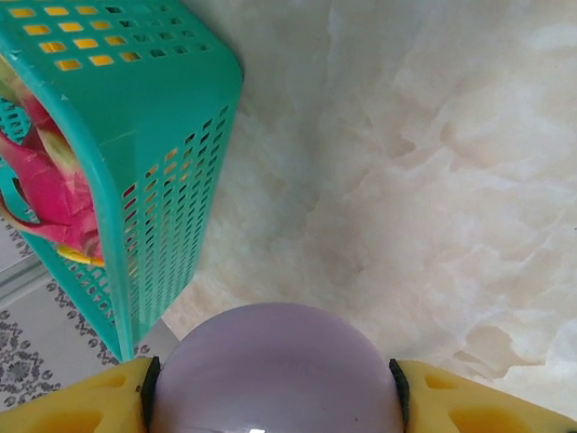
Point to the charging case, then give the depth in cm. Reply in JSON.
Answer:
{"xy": [277, 393], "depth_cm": 7.1}

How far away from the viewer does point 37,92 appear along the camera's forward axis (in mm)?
136

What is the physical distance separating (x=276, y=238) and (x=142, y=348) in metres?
0.499

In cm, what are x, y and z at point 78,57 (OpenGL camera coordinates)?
(-7.8, 5.9, -15.6)

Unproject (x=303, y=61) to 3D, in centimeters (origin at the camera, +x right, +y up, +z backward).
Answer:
(0.6, 7.0, -19.3)

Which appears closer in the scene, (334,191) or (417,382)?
(417,382)

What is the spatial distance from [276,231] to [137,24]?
0.484ft

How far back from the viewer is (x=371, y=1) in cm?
15.7

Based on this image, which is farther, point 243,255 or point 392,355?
point 243,255

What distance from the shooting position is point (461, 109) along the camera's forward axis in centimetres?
15.4

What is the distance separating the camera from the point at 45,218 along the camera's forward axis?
0.305 meters

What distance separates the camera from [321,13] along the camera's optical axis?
0.174 meters

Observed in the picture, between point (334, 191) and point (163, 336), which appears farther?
point (163, 336)

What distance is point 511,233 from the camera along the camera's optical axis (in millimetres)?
165

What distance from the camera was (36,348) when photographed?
2.088 ft

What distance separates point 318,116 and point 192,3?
0.094 m

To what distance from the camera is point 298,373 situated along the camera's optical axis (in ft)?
0.238

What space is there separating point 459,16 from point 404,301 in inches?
5.64
